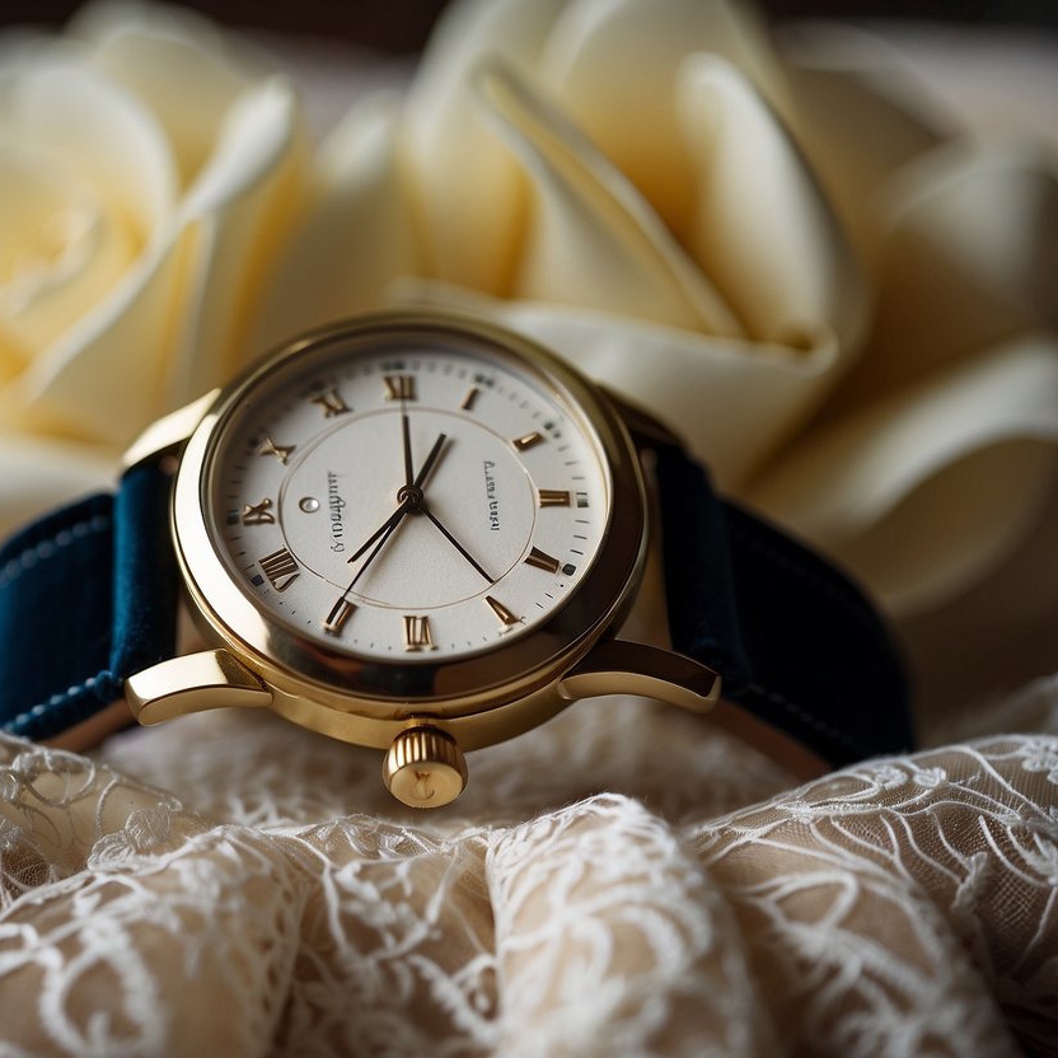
please estimate depth for the spot at pixel [88, 93]
7.6 inches or so.

farther from camera: the flower petal near [955, 476] or the watch lug near [642, 675]?
The flower petal.

Tell me the distance between the camera and the watch bezel.
Somewhere near 6.3 inches.

